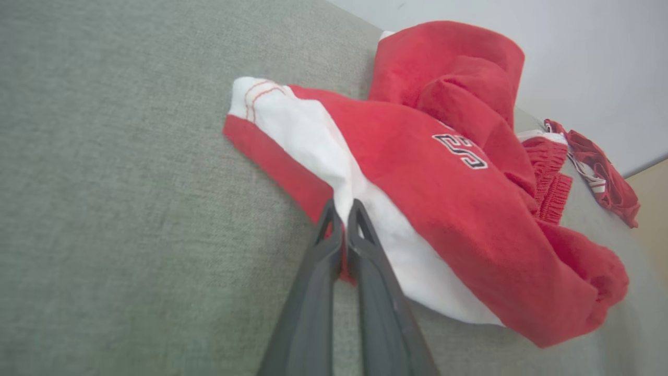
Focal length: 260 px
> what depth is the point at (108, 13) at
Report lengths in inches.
The depth is 5.4 in.
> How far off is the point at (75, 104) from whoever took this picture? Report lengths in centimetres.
Close to 10.8 cm.
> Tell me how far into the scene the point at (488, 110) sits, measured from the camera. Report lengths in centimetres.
The point at (488, 110) sits about 14.1 cm away.
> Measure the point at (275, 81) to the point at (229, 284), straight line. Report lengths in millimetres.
The distance is about 131 mm.
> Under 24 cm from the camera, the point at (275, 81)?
yes
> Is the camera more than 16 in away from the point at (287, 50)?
no
